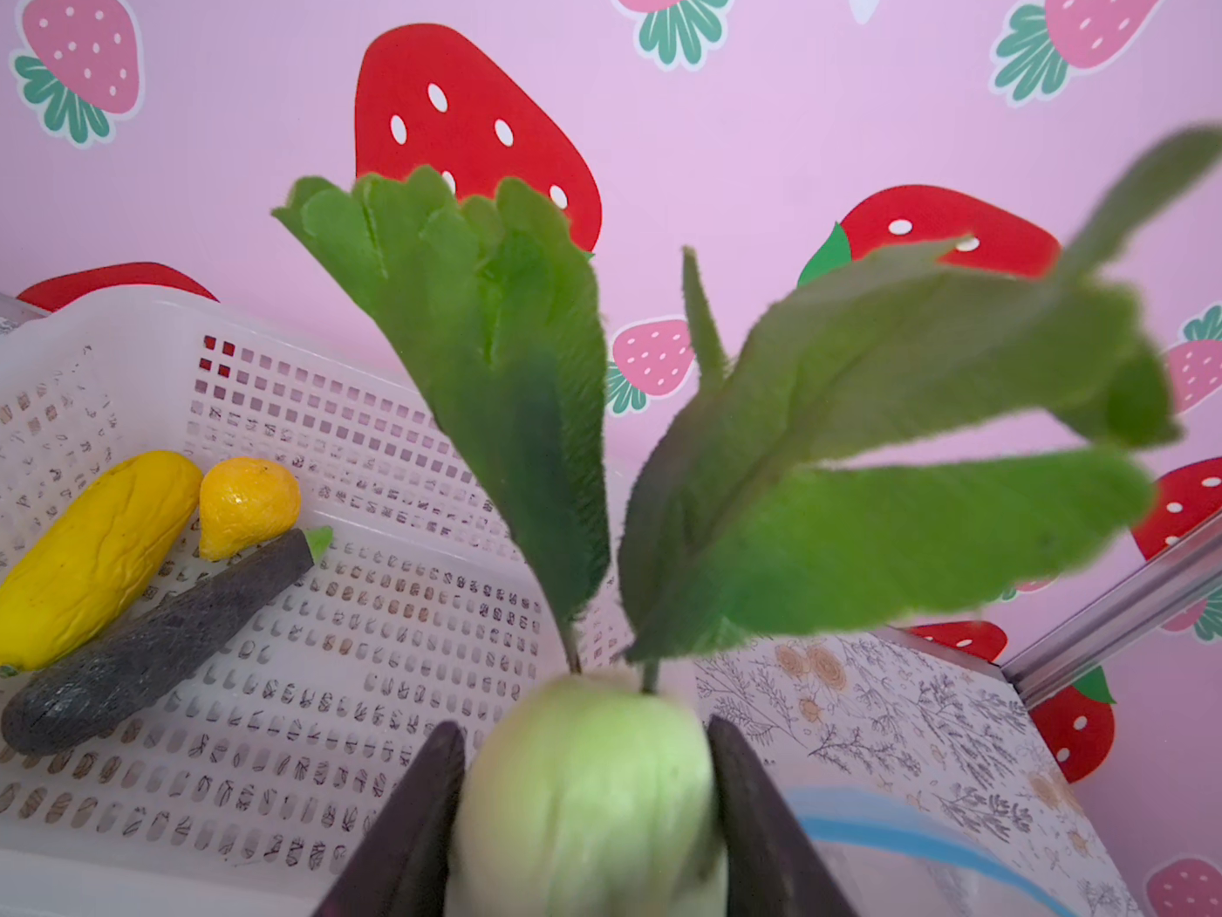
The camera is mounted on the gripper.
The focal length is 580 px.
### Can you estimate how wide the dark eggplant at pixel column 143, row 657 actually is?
3 centimeters.

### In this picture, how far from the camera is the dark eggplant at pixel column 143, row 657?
27 centimeters.

